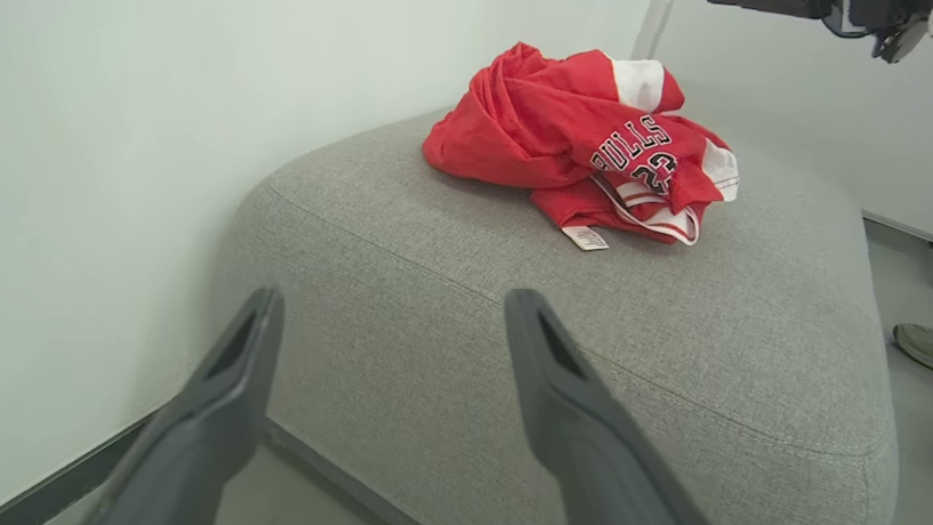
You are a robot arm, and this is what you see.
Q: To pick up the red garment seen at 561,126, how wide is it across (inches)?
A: approximately 5.4 in
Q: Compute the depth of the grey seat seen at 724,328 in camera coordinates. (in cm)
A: approximately 38.1 cm
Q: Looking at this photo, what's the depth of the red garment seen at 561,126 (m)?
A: approximately 0.410 m
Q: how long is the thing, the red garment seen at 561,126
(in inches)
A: approximately 9.0 in
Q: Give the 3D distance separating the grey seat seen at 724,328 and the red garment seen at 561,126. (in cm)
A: approximately 18.5 cm
